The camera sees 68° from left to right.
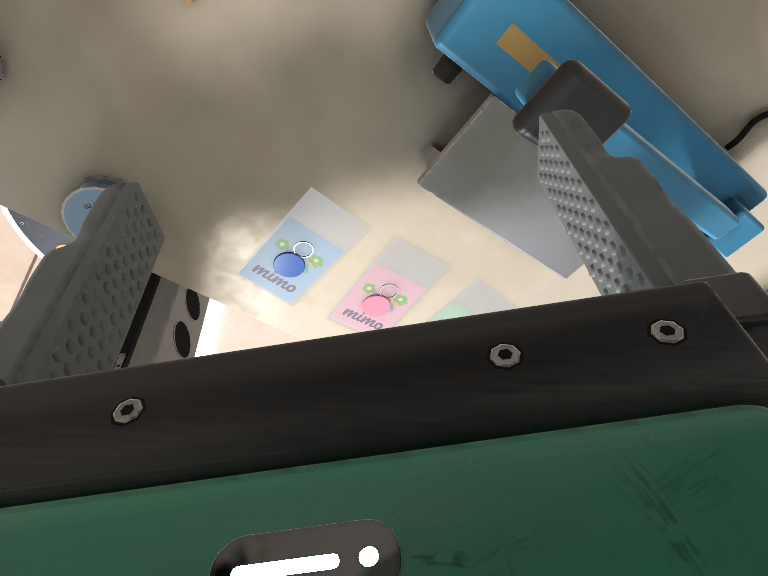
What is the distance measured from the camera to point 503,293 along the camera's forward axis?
0.62m

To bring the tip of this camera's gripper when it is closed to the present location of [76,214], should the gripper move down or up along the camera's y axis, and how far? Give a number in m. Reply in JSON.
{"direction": "up", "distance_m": 0.034}

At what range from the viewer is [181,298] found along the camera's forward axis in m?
1.03

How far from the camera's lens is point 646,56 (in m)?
0.46

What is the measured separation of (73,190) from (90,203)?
0.092 ft

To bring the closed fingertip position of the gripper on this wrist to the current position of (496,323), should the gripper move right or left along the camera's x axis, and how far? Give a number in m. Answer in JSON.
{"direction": "right", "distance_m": 0.027}

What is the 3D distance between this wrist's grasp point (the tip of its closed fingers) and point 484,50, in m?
0.28

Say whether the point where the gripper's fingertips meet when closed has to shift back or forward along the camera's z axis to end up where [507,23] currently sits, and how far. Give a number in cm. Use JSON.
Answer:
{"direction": "forward", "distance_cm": 21.8}

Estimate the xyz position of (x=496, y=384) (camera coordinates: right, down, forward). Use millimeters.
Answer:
(14, 12, 70)

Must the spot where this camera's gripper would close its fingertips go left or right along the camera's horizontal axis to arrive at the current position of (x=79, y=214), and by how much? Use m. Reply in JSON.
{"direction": "left", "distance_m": 0.256}

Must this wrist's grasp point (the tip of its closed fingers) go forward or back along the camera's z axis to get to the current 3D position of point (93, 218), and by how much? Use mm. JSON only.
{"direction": "back", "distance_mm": 18}

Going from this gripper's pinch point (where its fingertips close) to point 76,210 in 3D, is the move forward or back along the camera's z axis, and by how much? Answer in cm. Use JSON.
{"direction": "forward", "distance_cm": 33.5}

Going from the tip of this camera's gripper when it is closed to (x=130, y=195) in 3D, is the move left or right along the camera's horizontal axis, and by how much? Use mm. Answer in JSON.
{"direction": "left", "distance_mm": 56}

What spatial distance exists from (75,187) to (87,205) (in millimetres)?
25

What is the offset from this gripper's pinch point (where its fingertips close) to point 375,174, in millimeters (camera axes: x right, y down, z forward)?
(4, -72, 353)

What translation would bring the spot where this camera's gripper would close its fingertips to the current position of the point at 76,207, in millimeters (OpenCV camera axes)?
(-256, -39, 333)

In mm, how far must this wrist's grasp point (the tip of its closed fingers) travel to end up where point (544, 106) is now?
162

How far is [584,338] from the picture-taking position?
0.242 feet

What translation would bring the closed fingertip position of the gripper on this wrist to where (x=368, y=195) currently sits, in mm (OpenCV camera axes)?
(-3, -55, 367)

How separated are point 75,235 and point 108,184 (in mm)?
60
